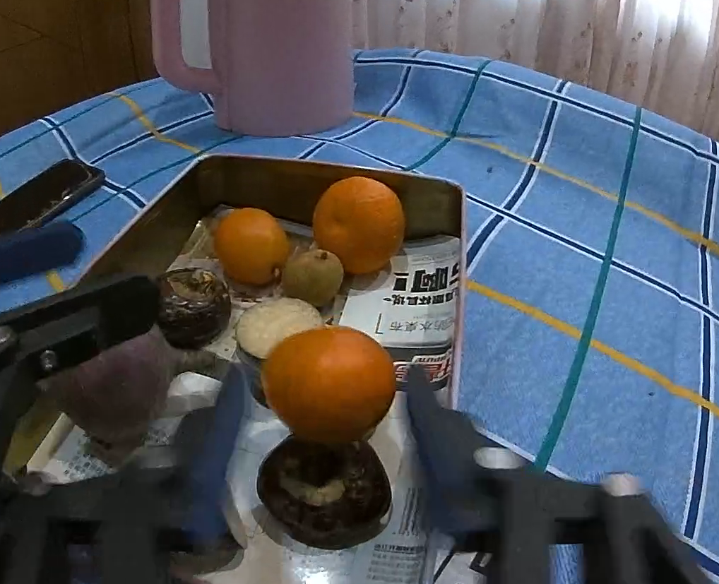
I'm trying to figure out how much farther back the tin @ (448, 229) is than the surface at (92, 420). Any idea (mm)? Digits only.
113
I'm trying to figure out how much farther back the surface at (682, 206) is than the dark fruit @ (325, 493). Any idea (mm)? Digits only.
150
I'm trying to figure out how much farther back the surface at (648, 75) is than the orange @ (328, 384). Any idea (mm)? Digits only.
1141
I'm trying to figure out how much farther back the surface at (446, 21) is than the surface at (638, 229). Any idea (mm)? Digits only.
691
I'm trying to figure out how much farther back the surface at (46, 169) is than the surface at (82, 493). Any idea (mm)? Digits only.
238
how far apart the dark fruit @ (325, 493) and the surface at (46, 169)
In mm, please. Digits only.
364
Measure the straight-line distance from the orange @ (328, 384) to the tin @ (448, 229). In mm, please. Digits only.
147
